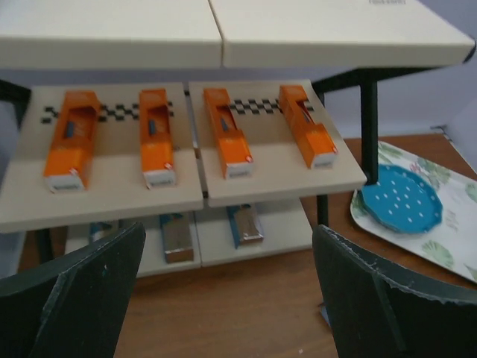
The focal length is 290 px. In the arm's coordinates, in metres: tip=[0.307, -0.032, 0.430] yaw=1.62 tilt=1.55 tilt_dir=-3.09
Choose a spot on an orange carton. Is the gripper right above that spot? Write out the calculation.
Orange carton: pixel (70, 156)
Spot straight below the gripper: (215, 321)
Offset right in the image ≈ -0.178 m
Offset up in the image ≈ 0.159 m
Image right, in the arm's axes = (cos(yaw), sin(yaw)) = (cos(1.62), sin(1.62)) = (-0.049, 0.999)
Image up, in the arm's axes = (-sin(yaw), cos(yaw)) = (-0.999, -0.049)
Move = offset right · image right + offset up · image up = -0.178 · (-0.049, 0.999) + 0.159 · (-0.999, -0.049) = (-0.150, -0.186) m
Goal = tip + move = (0.307, -0.032) + (-0.150, -0.186) = (0.157, -0.218) m
Length of the move = √((-0.150)² + (-0.186)²) = 0.239 m
Lined up (within 0.02 m)? 0.239 ≥ 0.02, so no
